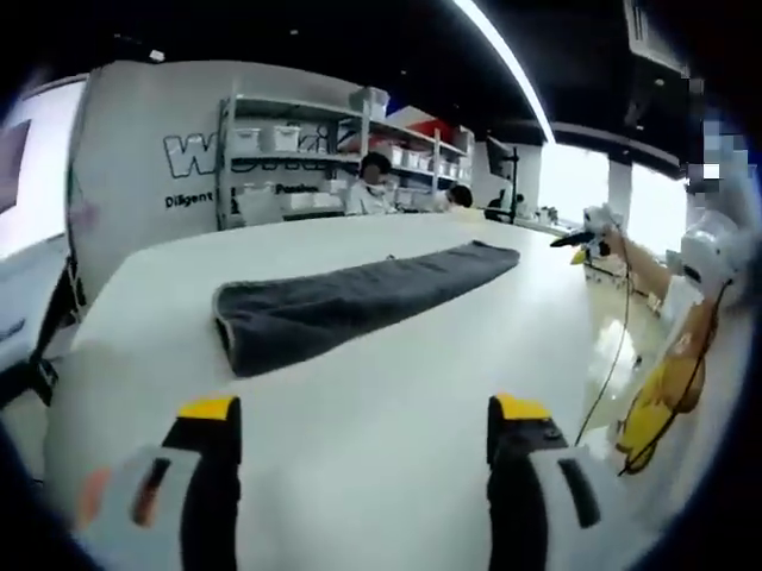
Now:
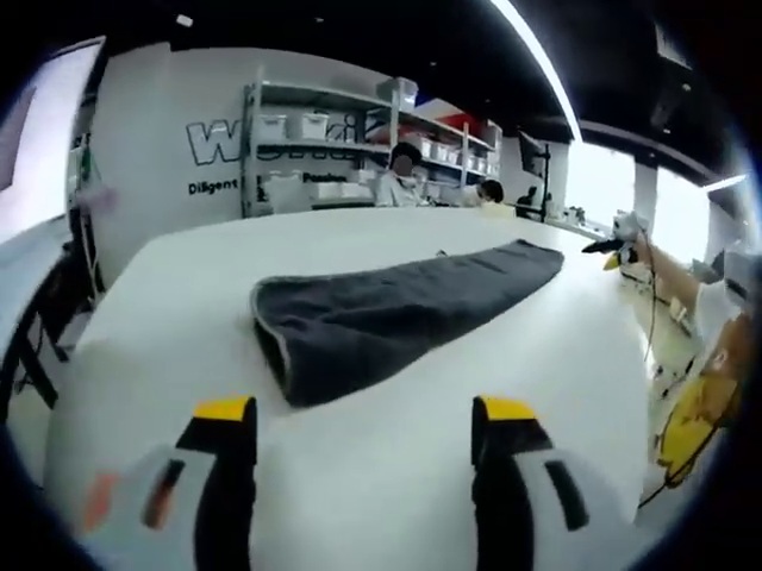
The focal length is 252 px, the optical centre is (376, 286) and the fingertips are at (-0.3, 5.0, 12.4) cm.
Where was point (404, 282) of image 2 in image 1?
[346, 283]
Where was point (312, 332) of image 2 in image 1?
[255, 322]
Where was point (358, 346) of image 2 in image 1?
[287, 333]
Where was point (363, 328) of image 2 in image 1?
[297, 319]
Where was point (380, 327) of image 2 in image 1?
[311, 318]
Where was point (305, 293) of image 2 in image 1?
[259, 294]
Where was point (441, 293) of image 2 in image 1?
[375, 291]
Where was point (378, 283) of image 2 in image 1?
[320, 285]
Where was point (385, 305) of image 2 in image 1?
[318, 301]
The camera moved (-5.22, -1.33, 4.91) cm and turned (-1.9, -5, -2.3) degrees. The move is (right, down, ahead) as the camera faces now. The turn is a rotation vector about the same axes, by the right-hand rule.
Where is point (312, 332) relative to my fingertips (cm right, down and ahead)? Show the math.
Same point in image 1: (255, 322)
Lens distortion: too large to triangulate
Depth ≈ 18.8 cm
Right of the camera = (x − centre x) × depth ÷ focal length = (312 − 376) × 18.8 ÷ 252 = -4.8 cm
Down from the camera = (y − centre y) × depth ÷ focal length = (332 − 286) × 18.8 ÷ 252 = 3.4 cm
Offset = (right, down, depth) − fingertips = (-4.8, 3.4, 18.8) − (-0.3, 5.0, 12.4) = (-4.5, -1.6, 6.4) cm
Between the fingers? no
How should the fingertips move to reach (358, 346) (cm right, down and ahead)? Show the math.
Same point in image 1: (287, 333)
Lens distortion: too large to triangulate
Depth ≈ 19.0 cm
Right of the camera = (x − centre x) × depth ÷ focal length = (358 − 376) × 19.0 ÷ 252 = -1.4 cm
Down from the camera = (y − centre y) × depth ÷ focal length = (346 − 286) × 19.0 ÷ 252 = 4.5 cm
Offset = (right, down, depth) − fingertips = (-1.4, 4.5, 19.0) − (-0.3, 5.0, 12.4) = (-1.1, -0.5, 6.6) cm
Between the fingers? no
